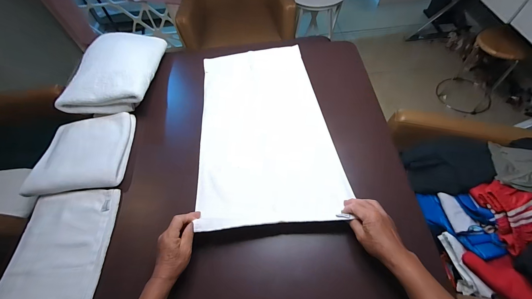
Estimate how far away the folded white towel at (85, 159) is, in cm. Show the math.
Endpoints: (19, 193), (135, 117)
Actual size ≈ 42.1 cm
Size in the image = √((135 − 19)² + (193 − 117)²) = 139 px
Focal length ≈ 240 px
Distance from the camera = focal length × actual size ÷ size in the image = 240 × 42.1 ÷ 139 = 72.7 cm
